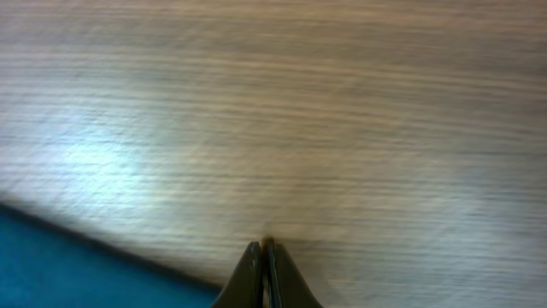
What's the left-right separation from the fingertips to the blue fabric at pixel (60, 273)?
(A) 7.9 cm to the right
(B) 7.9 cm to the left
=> (B)
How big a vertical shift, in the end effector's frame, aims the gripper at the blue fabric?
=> 1.3 cm down
